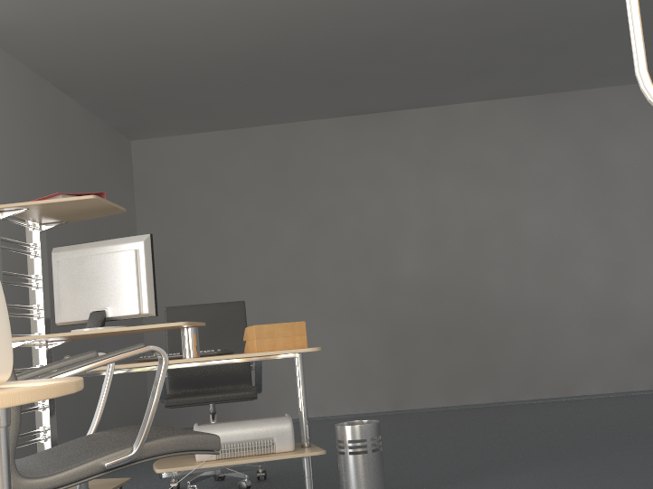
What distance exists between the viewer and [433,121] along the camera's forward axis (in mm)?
8032

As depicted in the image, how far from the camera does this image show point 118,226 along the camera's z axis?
768cm

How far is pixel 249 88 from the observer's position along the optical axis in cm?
698

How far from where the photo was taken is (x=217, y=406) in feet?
26.0

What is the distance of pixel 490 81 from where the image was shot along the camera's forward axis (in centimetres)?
740

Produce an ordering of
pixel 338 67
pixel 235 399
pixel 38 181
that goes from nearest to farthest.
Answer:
pixel 235 399 < pixel 38 181 < pixel 338 67

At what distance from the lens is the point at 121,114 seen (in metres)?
7.40

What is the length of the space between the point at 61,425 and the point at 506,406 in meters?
3.99

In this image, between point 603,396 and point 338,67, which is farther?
point 603,396

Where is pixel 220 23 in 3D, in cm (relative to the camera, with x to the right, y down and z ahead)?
(-73, -152, 557)

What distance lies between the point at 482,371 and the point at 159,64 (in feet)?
13.5

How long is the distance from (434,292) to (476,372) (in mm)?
872

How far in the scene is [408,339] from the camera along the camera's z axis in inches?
308

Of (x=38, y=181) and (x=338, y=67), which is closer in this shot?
(x=38, y=181)

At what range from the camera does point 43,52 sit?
580cm

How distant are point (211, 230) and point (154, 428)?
593 centimetres

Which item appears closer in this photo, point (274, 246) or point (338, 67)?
point (338, 67)

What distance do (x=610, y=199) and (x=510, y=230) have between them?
3.31ft

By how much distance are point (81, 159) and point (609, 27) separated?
4461 millimetres

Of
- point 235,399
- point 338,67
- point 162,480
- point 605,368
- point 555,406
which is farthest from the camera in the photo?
point 605,368

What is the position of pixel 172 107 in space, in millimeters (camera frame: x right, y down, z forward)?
(-1399, -1246, 7319)

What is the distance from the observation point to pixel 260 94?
7.18m

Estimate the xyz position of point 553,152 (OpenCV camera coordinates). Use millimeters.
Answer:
(2232, -904, 7883)
